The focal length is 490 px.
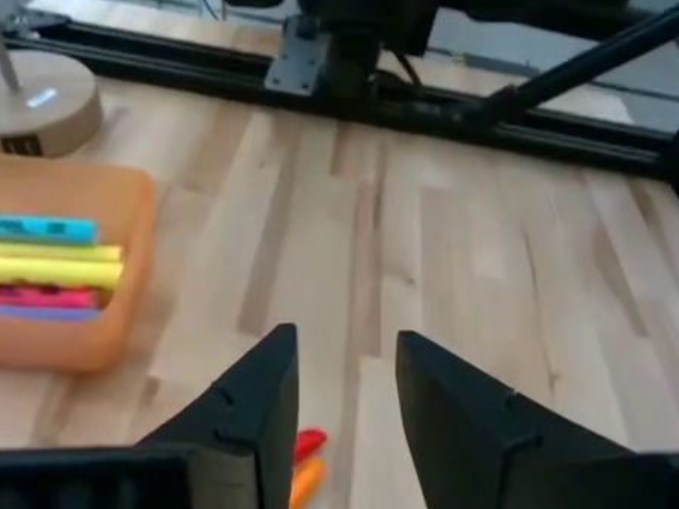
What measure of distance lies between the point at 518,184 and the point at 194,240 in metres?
0.316

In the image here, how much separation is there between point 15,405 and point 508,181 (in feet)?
1.459

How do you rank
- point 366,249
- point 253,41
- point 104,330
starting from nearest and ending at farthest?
point 104,330, point 366,249, point 253,41

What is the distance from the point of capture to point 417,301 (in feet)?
1.204

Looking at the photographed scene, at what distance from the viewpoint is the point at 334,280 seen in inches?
14.42

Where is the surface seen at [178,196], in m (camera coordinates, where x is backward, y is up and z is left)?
(-0.399, 0.048, 0.134)

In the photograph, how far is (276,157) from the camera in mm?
454

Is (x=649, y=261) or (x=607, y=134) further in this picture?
(x=607, y=134)

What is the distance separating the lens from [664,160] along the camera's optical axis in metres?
0.529

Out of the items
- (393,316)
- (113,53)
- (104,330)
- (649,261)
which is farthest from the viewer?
(113,53)

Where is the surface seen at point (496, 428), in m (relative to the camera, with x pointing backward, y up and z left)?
(-0.066, -0.023, -0.021)

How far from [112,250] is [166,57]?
0.300 metres

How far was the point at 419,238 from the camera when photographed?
41.3 cm

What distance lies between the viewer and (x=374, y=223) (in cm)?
41.7

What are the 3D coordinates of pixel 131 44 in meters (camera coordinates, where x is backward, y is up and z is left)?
(-0.523, 0.231, 0.228)

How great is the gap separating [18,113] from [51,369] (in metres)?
0.232

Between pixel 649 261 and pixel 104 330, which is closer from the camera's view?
pixel 104 330

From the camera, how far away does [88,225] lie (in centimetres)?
31.5

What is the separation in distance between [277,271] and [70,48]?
0.353m

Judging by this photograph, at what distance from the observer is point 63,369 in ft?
0.908

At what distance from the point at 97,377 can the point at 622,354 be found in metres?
0.364

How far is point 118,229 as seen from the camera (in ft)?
1.110
